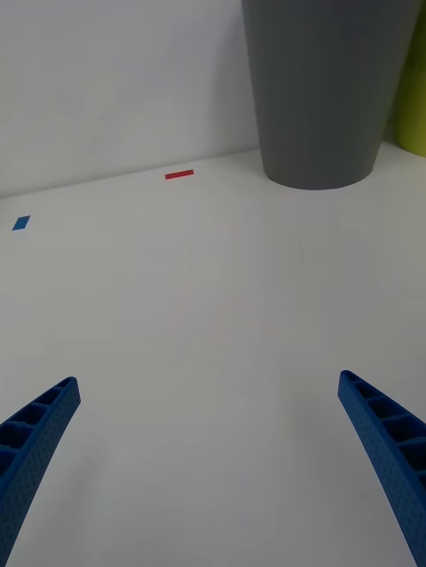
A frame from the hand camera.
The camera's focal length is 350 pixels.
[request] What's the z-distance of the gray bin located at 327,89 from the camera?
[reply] 37.1 centimetres
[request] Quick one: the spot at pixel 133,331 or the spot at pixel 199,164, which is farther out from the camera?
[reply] the spot at pixel 199,164
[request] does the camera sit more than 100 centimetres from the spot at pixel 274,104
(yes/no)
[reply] no
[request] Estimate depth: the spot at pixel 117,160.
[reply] 56.5 centimetres
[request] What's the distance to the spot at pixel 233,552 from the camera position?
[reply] 18.7 centimetres
